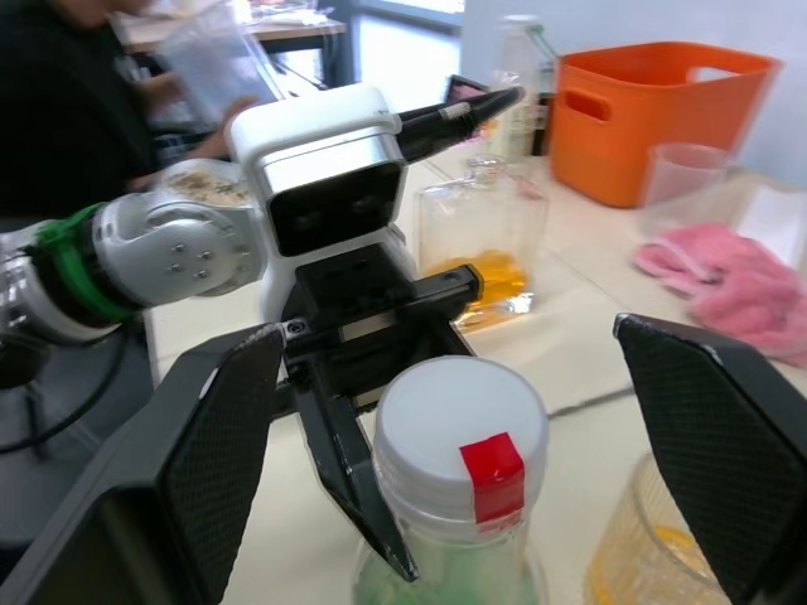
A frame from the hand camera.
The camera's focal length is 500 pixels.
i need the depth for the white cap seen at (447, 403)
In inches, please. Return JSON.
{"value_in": 4.0}
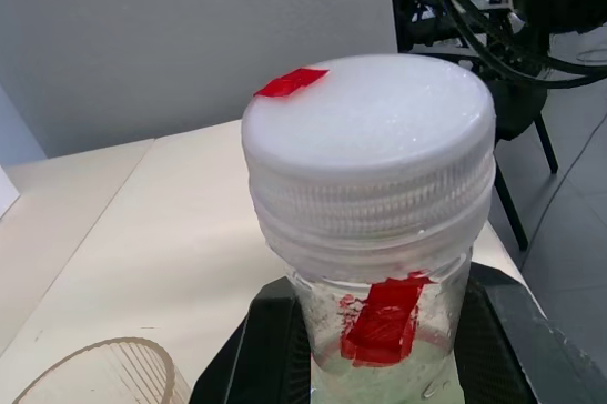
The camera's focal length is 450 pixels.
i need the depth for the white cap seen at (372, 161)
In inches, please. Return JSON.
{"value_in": 2.2}
